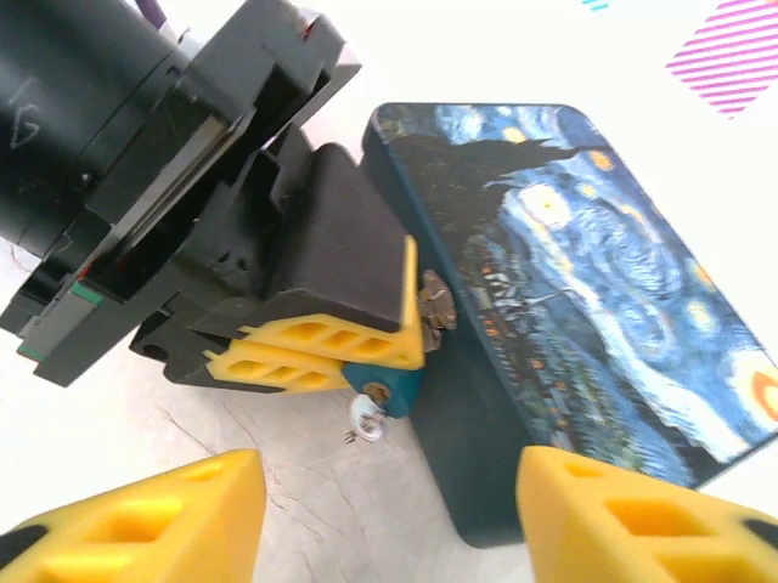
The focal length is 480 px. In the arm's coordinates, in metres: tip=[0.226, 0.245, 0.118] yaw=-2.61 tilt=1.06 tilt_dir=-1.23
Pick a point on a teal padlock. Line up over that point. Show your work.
Teal padlock: at (395, 384)
Where the gripper would land: (303, 532)
Error right in the image ≈ 0.015 m
Error up in the image ≈ 0.035 m
Image right, in the arm's axes = (cos(yaw), sin(yaw)) = (cos(-2.61), sin(-2.61)) = (-0.862, -0.507)
Image up, in the arm's axes = (-sin(yaw), cos(yaw)) = (0.507, -0.862)
Move = error right × image right + error up × image up = 0.015 × (-0.862, -0.507) + 0.035 × (0.507, -0.862) = (0.005, -0.038) m
Goal = tip + move = (0.226, 0.245) + (0.005, -0.038) = (0.231, 0.207) m
Length of the move = √(0.005² + (-0.038)²) = 0.038 m
Lined up already (within 0.02 m)? 0.038 ≥ 0.02, so no
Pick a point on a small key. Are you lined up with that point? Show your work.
Small key: at (365, 419)
Where the gripper would land: (303, 532)
Error right in the image ≈ 0.009 m
Error up in the image ≈ 0.027 m
Image right, in the arm's axes = (cos(yaw), sin(yaw)) = (cos(-2.61), sin(-2.61)) = (-0.862, -0.507)
Image up, in the arm's axes = (-sin(yaw), cos(yaw)) = (0.507, -0.862)
Move = error right × image right + error up × image up = 0.009 × (-0.862, -0.507) + 0.027 × (0.507, -0.862) = (0.006, -0.028) m
Goal = tip + move = (0.226, 0.245) + (0.006, -0.028) = (0.232, 0.217) m
Length of the move = √(0.006² + (-0.028)²) = 0.029 m
Lined up (within 0.02 m)? 0.029 ≥ 0.02, so no
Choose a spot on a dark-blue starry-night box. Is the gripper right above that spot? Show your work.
Dark-blue starry-night box: at (585, 292)
Where the gripper would land: (303, 532)
Error right in the image ≈ 0.086 m
Error up in the image ≈ 0.075 m
Image right, in the arm's axes = (cos(yaw), sin(yaw)) = (cos(-2.61), sin(-2.61)) = (-0.862, -0.507)
Image up, in the arm's axes = (-sin(yaw), cos(yaw)) = (0.507, -0.862)
Move = error right × image right + error up × image up = 0.086 × (-0.862, -0.507) + 0.075 × (0.507, -0.862) = (-0.036, -0.108) m
Goal = tip + move = (0.226, 0.245) + (-0.036, -0.108) = (0.190, 0.137) m
Length of the move = √((-0.036)² + (-0.108)²) = 0.114 m
Lined up (within 0.02 m)? 0.114 ≥ 0.02, so no
